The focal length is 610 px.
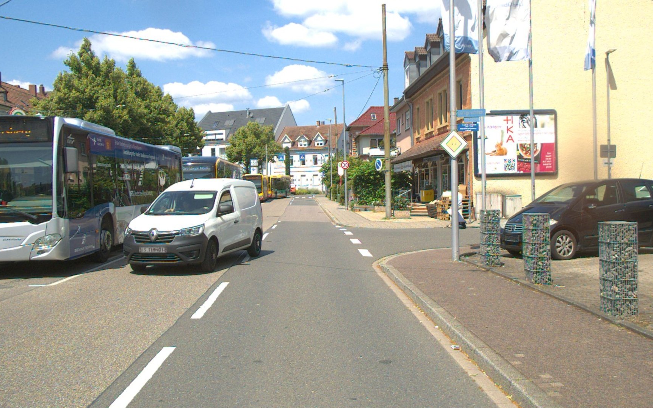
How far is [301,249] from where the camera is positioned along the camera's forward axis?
53.4ft

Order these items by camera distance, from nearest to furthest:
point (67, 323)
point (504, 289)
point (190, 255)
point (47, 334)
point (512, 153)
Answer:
point (47, 334) → point (67, 323) → point (504, 289) → point (190, 255) → point (512, 153)

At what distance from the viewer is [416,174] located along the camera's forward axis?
40.3 meters

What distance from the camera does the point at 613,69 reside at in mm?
27971

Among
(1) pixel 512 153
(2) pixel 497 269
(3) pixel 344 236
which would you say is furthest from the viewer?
(1) pixel 512 153

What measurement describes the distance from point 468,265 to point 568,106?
1897 cm

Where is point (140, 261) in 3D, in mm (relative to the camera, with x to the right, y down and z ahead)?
(-3652, 1079, 12020)

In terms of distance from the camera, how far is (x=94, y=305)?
835cm

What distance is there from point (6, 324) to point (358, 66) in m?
22.8

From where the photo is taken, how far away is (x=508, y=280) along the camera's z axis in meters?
9.61

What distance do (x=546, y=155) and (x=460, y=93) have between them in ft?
16.9

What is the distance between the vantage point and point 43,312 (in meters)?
7.96

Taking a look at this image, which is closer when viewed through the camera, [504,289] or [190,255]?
[504,289]

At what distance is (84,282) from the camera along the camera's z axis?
10.7 m

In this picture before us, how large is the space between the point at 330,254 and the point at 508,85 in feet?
52.3

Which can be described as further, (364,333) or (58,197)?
(58,197)

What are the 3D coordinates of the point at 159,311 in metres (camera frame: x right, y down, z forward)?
(-2.17, 1.33, 7.96)

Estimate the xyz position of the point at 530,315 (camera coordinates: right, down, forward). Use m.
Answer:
(2.34, 1.22, 7.06)

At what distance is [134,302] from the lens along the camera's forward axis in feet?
28.3

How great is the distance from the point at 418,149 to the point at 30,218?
26068 millimetres

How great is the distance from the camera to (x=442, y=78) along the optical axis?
3283cm

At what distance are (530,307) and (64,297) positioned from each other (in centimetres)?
665

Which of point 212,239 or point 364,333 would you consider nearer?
point 364,333
